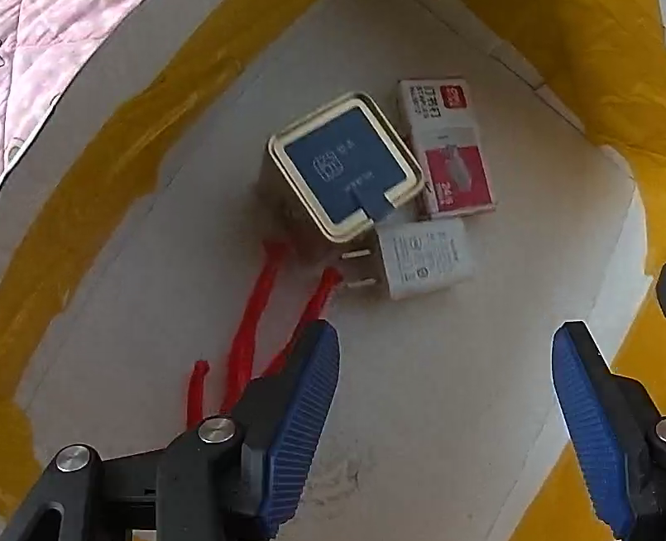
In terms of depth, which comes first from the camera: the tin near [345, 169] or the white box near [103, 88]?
the white box
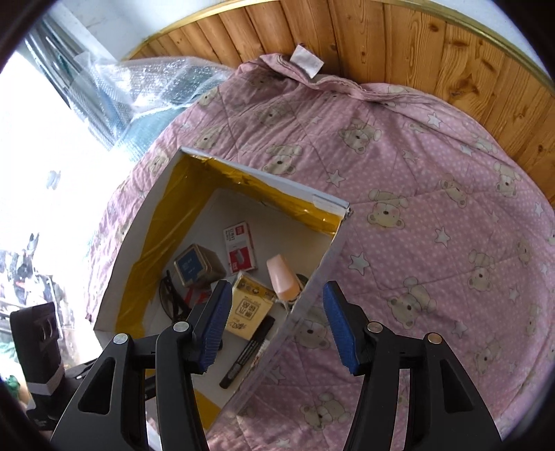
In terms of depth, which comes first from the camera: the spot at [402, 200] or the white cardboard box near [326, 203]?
the white cardboard box near [326, 203]
